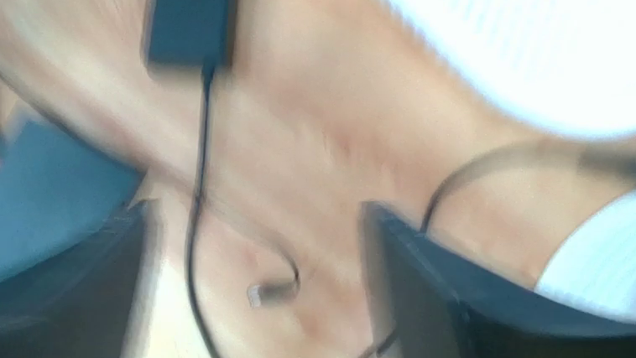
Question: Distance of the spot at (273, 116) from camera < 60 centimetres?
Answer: yes

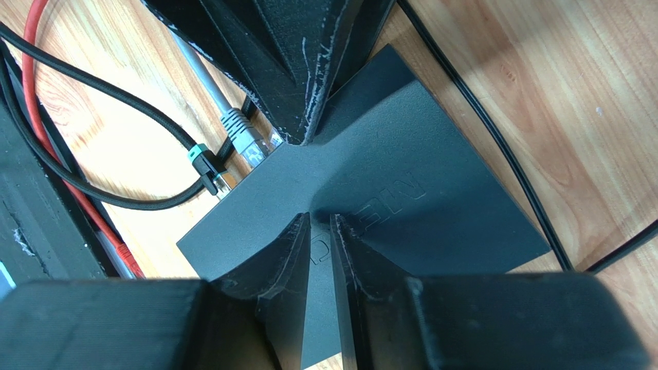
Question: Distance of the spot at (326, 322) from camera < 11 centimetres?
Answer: no

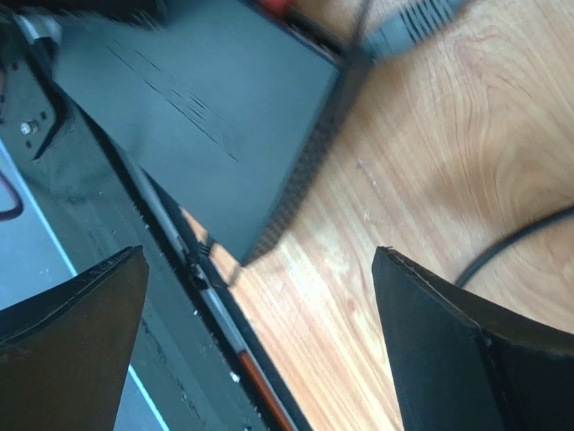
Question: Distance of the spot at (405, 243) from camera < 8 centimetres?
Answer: no

